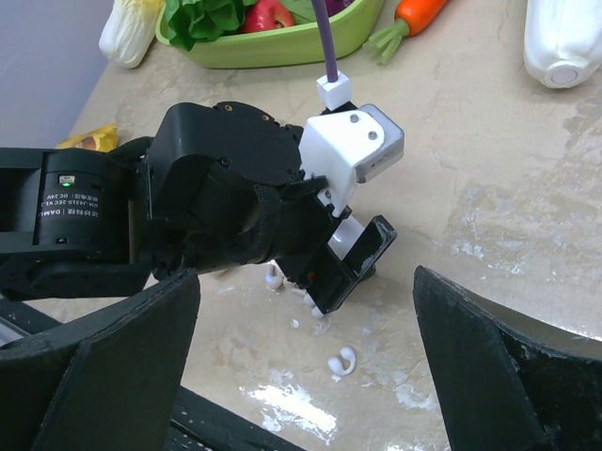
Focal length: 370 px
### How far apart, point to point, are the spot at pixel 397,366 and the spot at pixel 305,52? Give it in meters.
Around 0.40 m.

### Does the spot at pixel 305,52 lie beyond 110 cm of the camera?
No.

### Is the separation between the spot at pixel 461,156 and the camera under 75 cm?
Yes.

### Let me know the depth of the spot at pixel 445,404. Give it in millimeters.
Around 114 mm.

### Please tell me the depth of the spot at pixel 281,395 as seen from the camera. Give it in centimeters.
Around 37 cm.

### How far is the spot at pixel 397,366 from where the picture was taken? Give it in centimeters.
Around 34 cm.

